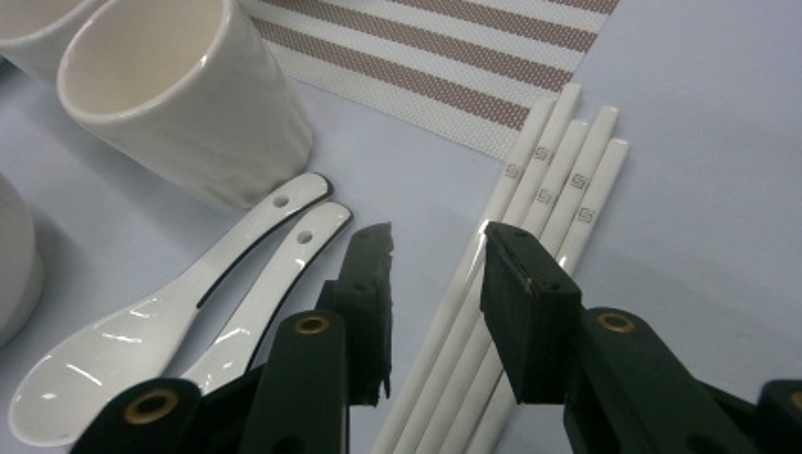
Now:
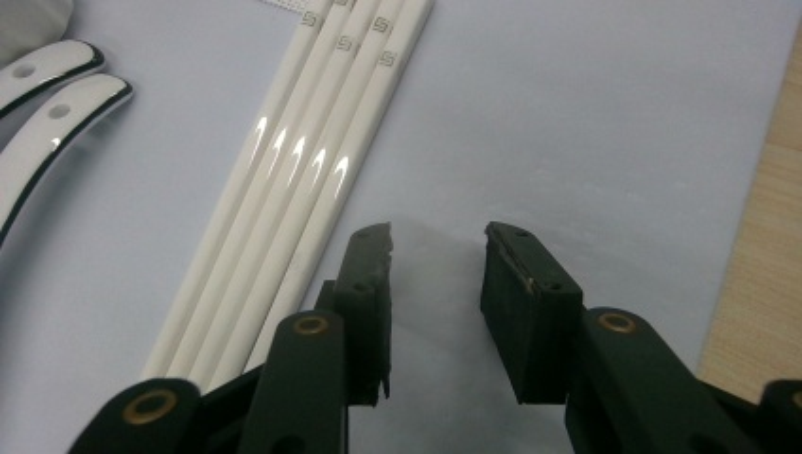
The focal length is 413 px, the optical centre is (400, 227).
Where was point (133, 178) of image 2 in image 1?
hidden
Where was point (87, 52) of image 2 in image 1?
[324, 183]
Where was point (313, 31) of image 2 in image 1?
[514, 181]
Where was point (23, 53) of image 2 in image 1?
[279, 185]
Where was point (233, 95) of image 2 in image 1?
[438, 230]
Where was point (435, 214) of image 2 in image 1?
hidden
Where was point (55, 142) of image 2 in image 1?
[302, 263]
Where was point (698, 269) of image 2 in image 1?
out of view
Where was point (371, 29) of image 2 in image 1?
[568, 184]
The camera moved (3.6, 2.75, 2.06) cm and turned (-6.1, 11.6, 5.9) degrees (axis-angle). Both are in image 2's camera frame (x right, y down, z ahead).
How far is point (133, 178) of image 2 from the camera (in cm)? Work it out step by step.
Same point in image 1: hidden, so can't triangulate
Depth by eye: about 12.7 cm
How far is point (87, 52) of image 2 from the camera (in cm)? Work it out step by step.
Same point in image 1: (324, 183)
Lens distortion: small
With the camera's turn undone = (324, 183) rotated by (6.1, -11.6, -5.9) degrees = (224, 147)
Parallax in x = 224 - 87 = 137 px
Pixels from centre = 224 - 400 = -176 px
Depth = (focal length * move right - pixels from centre * move ahead) / parallax = (413 * 3.6 - (-176) * 2.06) / 137 = (1486.8 - (-362.56)) / 137 = 1849.36 / 137 = 13.5 cm
